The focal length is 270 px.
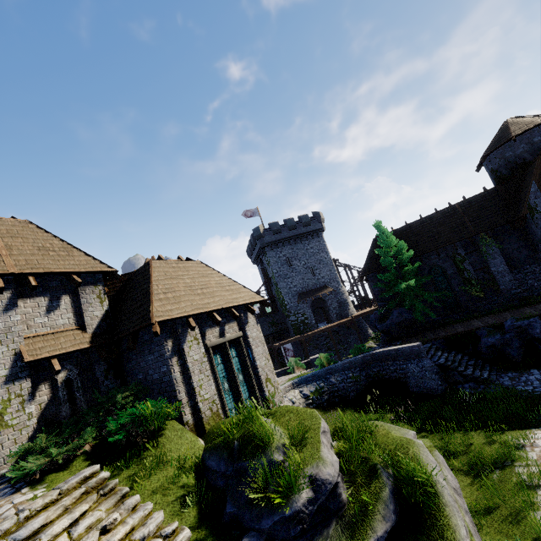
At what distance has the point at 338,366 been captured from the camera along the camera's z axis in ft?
57.9

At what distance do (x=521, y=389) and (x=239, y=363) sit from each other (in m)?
12.7

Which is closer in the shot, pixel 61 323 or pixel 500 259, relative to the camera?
pixel 61 323

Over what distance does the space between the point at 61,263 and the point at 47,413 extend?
17.7 feet

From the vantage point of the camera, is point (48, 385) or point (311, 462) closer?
point (311, 462)

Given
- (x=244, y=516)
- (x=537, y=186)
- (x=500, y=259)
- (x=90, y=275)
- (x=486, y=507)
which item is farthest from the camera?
(x=500, y=259)

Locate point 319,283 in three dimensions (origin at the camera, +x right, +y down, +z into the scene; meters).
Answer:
(7.40, 2.00, 41.19)

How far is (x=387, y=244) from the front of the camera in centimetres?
2262

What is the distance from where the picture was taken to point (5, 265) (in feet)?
30.3

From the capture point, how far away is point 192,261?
14641mm

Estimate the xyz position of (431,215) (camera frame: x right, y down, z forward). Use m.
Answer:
(14.66, -5.04, 24.62)

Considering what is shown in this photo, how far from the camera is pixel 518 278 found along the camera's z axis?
20328mm

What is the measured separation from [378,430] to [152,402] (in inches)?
281

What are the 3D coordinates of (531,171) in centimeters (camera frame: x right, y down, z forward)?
(1793, -683, 1859)

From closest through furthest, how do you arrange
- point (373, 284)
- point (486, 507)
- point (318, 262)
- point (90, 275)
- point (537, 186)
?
point (486, 507) → point (90, 275) → point (537, 186) → point (373, 284) → point (318, 262)

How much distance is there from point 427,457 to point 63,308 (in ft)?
41.8

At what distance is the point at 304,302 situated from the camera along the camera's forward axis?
40062mm

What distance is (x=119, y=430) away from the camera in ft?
25.4

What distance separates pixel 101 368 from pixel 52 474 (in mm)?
3941

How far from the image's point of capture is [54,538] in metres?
5.27

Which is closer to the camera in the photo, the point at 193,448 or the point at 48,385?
the point at 193,448

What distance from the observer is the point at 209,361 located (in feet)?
36.8

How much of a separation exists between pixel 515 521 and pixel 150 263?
47.0ft
